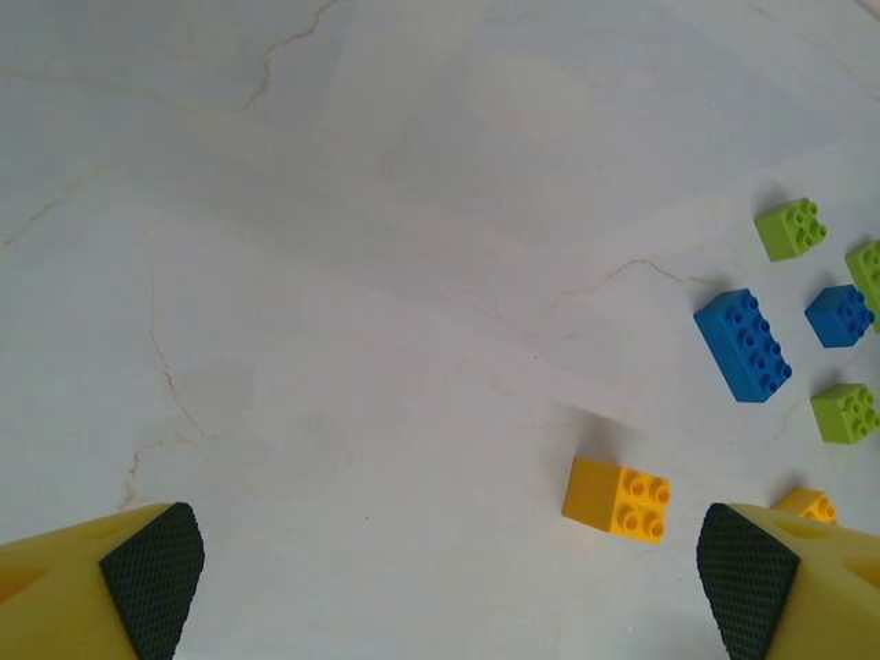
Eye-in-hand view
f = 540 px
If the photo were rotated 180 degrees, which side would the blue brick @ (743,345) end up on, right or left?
left
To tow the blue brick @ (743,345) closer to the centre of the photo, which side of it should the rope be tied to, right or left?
left
